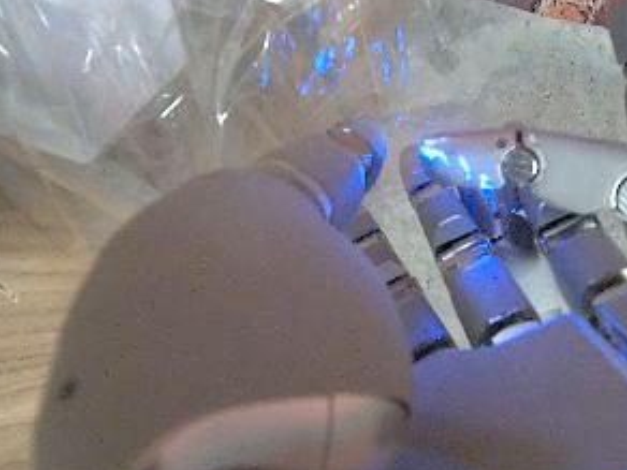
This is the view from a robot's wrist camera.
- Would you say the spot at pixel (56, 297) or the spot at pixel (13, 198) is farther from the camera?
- the spot at pixel (56, 297)
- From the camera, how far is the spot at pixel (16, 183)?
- around 19.3 cm
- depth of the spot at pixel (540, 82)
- around 72.6 cm
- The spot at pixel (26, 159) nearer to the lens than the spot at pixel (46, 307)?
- yes
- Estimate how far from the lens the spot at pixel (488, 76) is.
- around 74.9 cm
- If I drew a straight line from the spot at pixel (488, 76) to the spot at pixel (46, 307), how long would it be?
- around 71.4 cm
